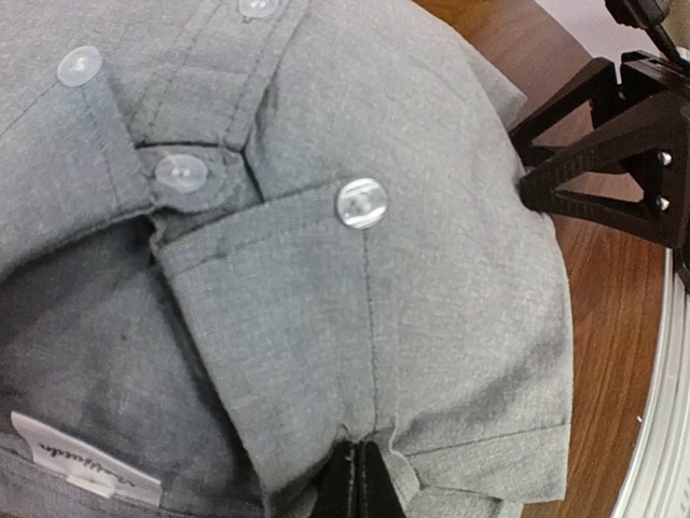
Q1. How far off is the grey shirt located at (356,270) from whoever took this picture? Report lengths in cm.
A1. Depth: 9.8 cm.

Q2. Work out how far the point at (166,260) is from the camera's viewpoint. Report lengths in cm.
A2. The point at (166,260) sits about 7.0 cm away.

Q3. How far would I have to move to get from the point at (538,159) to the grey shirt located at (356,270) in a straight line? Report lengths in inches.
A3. Straight line: 5.4 in.

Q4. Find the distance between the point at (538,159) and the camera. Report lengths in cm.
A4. 17.2 cm from the camera.

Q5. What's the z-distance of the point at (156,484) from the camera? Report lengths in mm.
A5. The depth is 70 mm.

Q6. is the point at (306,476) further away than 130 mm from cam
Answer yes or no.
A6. no

